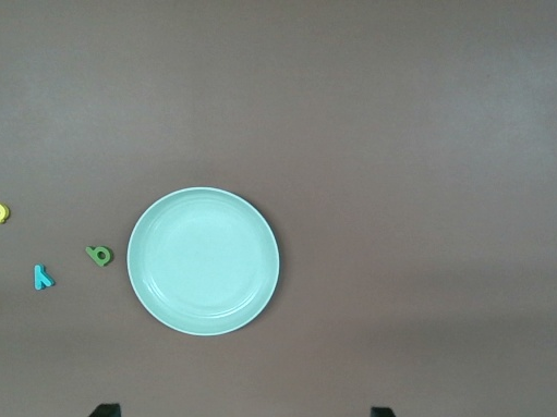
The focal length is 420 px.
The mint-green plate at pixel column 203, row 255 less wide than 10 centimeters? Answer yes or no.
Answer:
No.
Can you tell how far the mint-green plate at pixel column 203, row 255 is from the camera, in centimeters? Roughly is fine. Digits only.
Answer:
57
